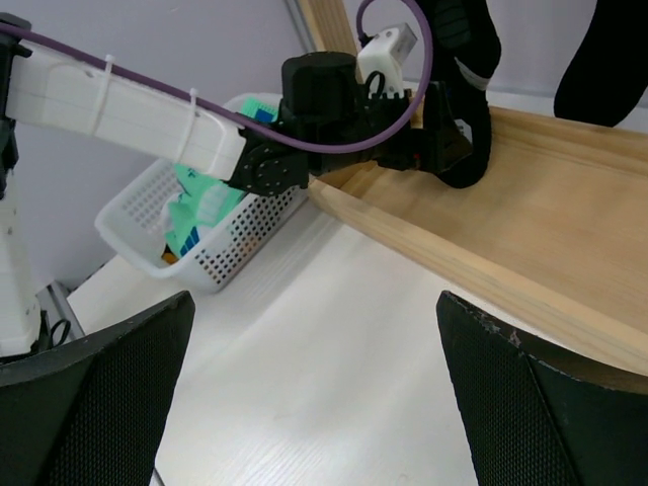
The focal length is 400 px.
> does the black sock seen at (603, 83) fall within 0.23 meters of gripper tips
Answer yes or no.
No
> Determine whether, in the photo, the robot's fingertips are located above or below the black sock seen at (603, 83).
Below
